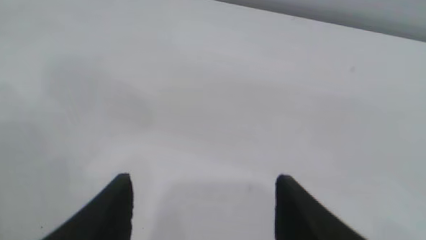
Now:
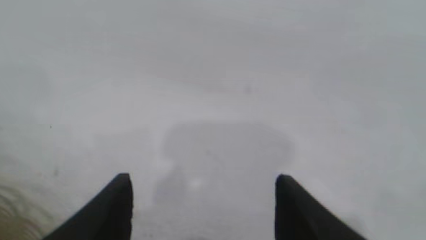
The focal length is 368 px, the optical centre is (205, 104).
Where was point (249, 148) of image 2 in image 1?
out of view
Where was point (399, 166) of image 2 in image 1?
out of view
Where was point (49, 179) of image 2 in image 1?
out of view
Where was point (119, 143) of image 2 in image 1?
out of view
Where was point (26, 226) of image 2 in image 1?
out of view
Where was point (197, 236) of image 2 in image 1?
out of view
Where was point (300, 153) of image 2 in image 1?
out of view
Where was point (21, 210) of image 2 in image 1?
out of view
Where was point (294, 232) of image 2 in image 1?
on the gripper
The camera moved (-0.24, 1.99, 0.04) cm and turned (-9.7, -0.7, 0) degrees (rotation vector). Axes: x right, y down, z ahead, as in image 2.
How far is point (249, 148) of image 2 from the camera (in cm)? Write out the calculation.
Same point in image 1: out of view, so can't triangulate
Depth ≈ 23.7 cm
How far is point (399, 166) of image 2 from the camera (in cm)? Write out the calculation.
Same point in image 1: out of view, so can't triangulate
Depth ≈ 22.8 cm
